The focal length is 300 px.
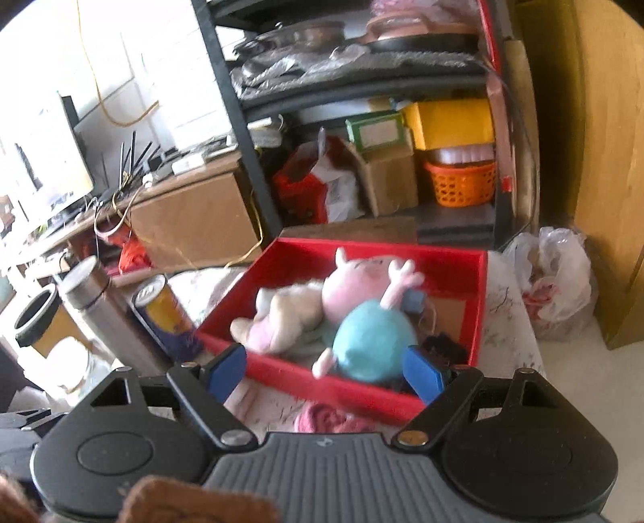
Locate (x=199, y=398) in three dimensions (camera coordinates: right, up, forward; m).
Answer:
(-0.033, -0.031, 0.070)

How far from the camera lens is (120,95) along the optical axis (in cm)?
83.7

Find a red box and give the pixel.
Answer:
[481,290]

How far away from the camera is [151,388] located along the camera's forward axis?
75mm

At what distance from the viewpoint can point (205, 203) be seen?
70.8 cm

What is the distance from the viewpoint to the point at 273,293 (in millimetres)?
280

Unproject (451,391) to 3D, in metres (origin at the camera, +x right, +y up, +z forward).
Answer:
(0.035, -0.031, 0.074)

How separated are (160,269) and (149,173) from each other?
1.043 feet

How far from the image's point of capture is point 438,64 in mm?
426

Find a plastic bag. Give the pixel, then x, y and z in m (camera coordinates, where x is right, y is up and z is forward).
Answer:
(555, 277), at (0.456, 0.005, 0.464)

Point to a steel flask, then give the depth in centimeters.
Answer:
(100, 309), 26.0 centimeters

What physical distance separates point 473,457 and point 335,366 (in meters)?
0.20

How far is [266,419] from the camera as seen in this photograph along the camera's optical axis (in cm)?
28.5

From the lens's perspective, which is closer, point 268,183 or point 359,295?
point 359,295

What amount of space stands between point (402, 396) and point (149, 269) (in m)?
0.97

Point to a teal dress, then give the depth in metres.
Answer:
(374,334), 0.232 metres

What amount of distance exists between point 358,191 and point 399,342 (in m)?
0.61

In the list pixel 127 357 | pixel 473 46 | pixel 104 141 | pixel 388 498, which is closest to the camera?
pixel 388 498

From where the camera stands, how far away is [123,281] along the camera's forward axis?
3.014 ft

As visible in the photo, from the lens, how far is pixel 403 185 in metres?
0.73

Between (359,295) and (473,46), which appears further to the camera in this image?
(473,46)
